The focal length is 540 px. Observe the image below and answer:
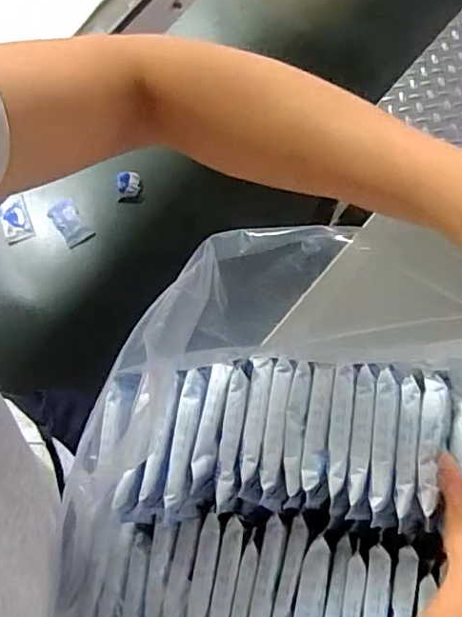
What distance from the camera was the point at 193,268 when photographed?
0.33m

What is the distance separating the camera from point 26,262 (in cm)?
163.5

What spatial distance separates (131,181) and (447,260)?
142.6cm

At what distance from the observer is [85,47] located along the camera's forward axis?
11.85 inches

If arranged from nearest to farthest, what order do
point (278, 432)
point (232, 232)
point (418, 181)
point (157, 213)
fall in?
point (418, 181)
point (232, 232)
point (278, 432)
point (157, 213)

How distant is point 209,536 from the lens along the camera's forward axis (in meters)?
0.49

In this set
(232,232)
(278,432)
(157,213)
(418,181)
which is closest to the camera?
(418,181)

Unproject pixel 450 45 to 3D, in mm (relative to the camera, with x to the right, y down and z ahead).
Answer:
(493, -592, 1217)

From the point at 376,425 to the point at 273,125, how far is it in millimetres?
283

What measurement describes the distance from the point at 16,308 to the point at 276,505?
133.8 cm

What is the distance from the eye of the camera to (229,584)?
485 mm

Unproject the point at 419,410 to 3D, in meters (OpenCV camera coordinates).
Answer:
(0.162, 0.088, 0.464)

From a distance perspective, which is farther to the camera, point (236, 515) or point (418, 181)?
point (236, 515)

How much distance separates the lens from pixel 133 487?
46.8cm

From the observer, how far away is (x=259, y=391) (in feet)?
1.58

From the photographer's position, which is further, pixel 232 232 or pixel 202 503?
pixel 202 503

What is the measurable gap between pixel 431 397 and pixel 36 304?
1.40 m

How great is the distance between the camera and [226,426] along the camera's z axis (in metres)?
0.47

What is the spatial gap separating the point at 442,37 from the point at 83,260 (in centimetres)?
112.1

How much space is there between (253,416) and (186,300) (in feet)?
0.58

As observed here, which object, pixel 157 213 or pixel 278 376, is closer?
pixel 278 376

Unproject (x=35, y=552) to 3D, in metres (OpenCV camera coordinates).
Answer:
(-0.107, 0.134, 0.293)

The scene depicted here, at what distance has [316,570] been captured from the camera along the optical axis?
48.8 cm
